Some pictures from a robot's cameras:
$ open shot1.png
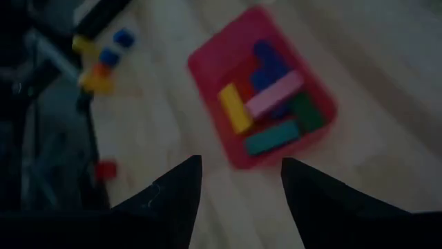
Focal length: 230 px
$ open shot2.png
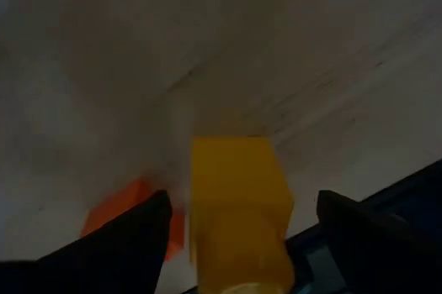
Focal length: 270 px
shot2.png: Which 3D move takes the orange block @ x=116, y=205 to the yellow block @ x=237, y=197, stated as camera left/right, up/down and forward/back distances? Right: 5.0 centimeters, up: 0.9 centimeters, back: 3.5 centimeters
